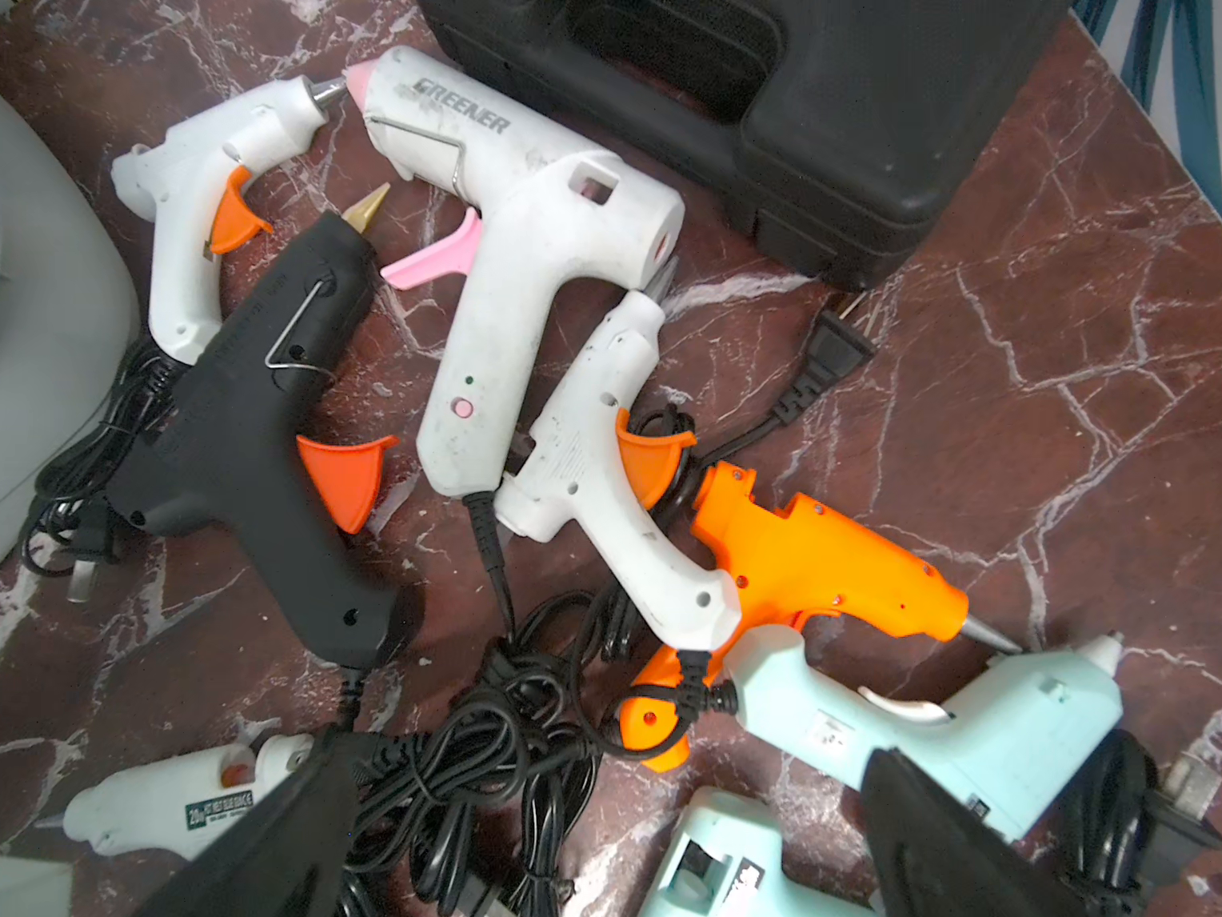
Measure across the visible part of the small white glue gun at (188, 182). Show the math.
Physical size ≈ 7.7 cm
Edges: (130, 152), (269, 225)
Apparent size = √((269 - 130)² + (225 - 152)²) = 157 px
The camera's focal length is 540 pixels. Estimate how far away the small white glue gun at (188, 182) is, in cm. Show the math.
Distance from the camera = focal length · physical size / apparent size = 540 · 7.7 / 157 = 26.5 cm
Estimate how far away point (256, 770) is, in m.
0.218
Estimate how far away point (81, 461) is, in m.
0.238
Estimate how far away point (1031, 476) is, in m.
0.217
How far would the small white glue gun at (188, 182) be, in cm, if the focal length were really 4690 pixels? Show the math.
Distance from the camera = focal length · physical size / apparent size = 4690 · 7.7 / 157 = 230.0 cm
